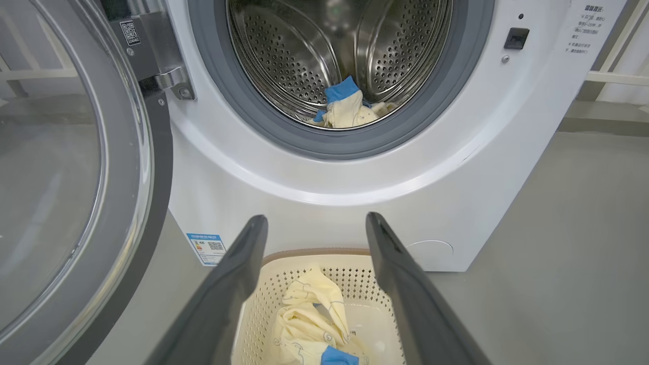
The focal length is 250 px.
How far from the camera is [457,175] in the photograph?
0.38 metres

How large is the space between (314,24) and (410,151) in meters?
0.39

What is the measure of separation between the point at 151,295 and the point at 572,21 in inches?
30.65

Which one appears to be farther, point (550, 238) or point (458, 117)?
point (550, 238)

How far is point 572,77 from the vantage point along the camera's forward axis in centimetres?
28.1

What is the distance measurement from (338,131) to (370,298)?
12.99 inches

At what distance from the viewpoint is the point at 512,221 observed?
0.64 m

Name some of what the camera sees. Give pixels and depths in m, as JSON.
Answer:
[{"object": "steel drum", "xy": [346, 58], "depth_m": 0.602}]

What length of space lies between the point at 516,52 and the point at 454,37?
0.244ft

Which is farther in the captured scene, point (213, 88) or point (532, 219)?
point (532, 219)

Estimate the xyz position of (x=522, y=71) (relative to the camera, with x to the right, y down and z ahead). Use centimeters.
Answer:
(24.1, -12.7, 29.4)

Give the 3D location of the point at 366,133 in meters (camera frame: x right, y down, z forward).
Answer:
(0.064, -0.062, 0.363)

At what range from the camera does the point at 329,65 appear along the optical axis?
0.62 metres

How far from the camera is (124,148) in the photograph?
0.22 meters

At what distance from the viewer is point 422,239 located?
0.48 metres

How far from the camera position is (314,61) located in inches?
24.03

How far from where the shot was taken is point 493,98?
320 millimetres
